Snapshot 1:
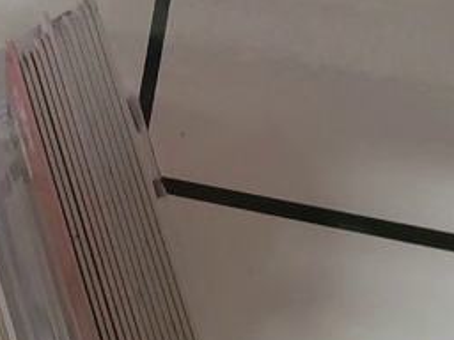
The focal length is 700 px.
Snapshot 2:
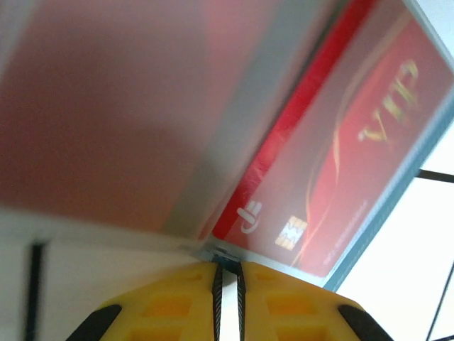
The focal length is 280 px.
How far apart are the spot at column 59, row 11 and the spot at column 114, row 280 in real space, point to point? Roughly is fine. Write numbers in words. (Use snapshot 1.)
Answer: Ten centimetres
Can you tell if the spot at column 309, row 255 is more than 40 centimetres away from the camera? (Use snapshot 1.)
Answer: No
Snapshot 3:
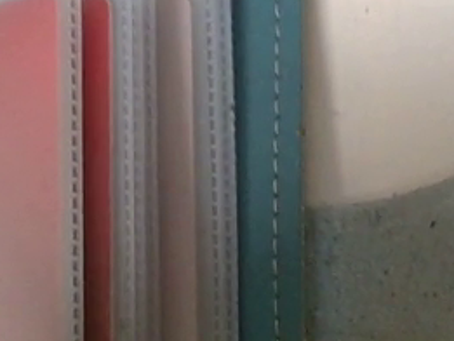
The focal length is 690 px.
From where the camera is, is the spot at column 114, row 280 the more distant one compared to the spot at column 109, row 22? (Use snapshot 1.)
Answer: No
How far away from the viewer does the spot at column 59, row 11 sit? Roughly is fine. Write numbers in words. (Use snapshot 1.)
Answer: Eighteen centimetres
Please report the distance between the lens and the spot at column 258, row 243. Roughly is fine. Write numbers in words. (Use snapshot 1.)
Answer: Sixteen centimetres
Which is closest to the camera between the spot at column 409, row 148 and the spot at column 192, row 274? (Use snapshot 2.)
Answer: The spot at column 192, row 274
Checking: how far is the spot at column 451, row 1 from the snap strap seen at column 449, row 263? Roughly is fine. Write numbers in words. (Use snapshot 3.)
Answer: Four centimetres
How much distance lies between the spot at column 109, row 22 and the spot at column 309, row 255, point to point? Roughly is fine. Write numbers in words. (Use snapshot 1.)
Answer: Eight centimetres
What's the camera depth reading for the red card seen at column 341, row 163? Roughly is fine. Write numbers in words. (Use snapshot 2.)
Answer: Nine centimetres
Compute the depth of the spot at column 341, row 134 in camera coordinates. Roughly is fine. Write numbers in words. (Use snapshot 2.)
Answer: Nine centimetres
